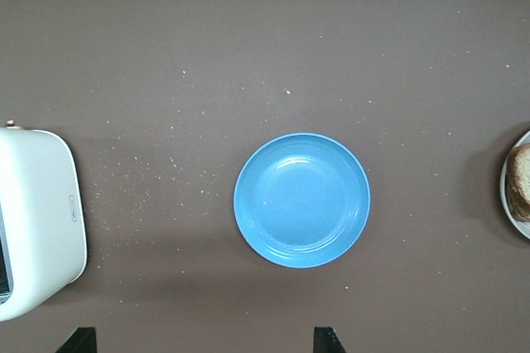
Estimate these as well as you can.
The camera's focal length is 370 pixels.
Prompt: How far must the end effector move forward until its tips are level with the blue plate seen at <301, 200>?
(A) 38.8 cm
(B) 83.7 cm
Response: (A)

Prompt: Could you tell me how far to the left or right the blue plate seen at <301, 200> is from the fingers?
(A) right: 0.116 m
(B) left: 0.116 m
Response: (A)

